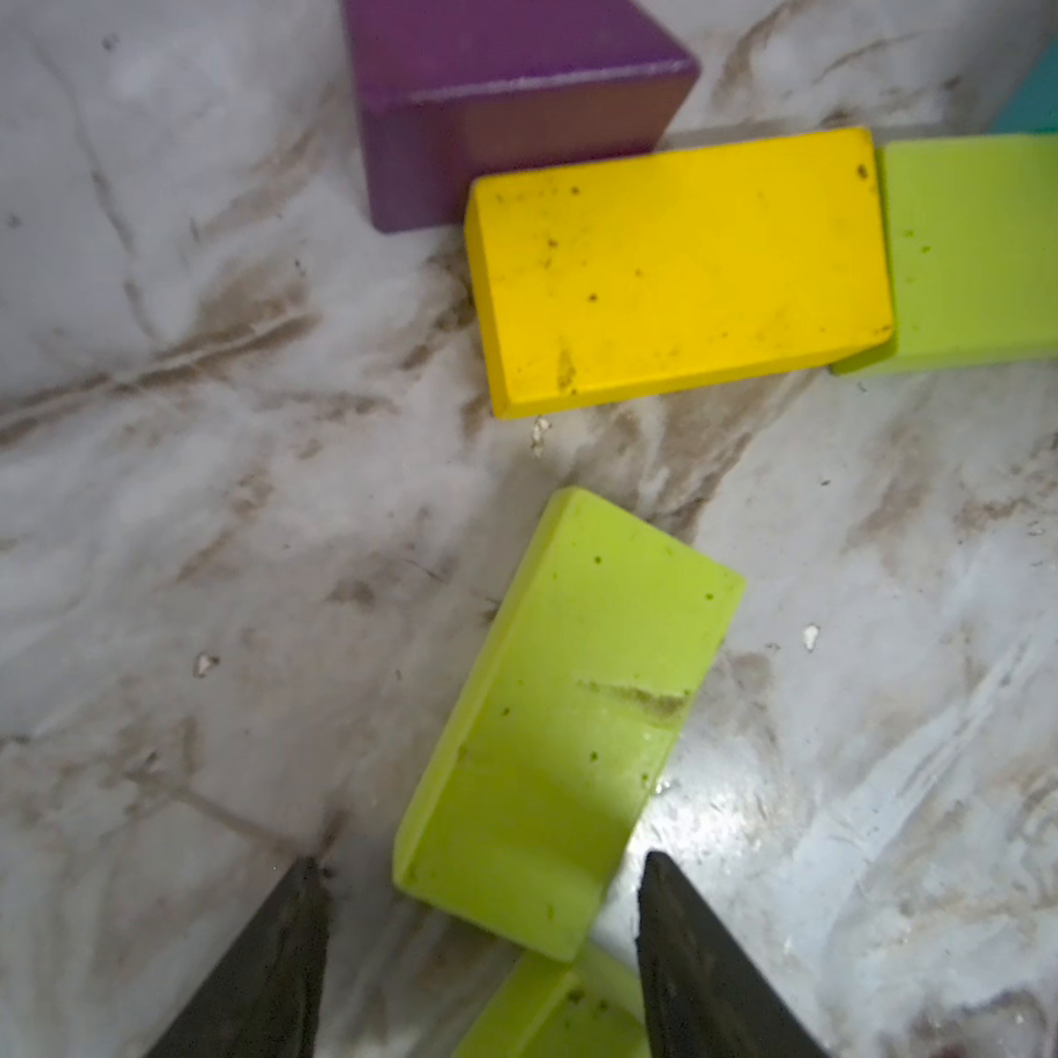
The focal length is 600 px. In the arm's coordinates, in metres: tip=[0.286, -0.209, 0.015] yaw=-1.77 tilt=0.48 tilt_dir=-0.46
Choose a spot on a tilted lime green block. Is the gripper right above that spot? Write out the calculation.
Tilted lime green block: at (567, 724)
Where the gripper would land: (480, 886)
Gap right in the image ≈ 0.012 m
Gap up in the image ≈ 0.027 m
Image right, in the arm's axes = (cos(yaw), sin(yaw)) = (cos(-1.77), sin(-1.77)) = (-0.198, -0.980)
Image up, in the arm's axes = (-sin(yaw), cos(yaw)) = (0.980, -0.198)
Move = gap right × image right + gap up × image up = 0.012 × (-0.198, -0.980) + 0.027 × (0.980, -0.198) = (0.024, -0.017) m
Target = tip + move = (0.286, -0.209) + (0.024, -0.017) = (0.310, -0.226) m
Length of the move = √(0.024² + (-0.017)²) = 0.029 m
Lined up (within 0.02 m)? 0.029 ≥ 0.02, so no
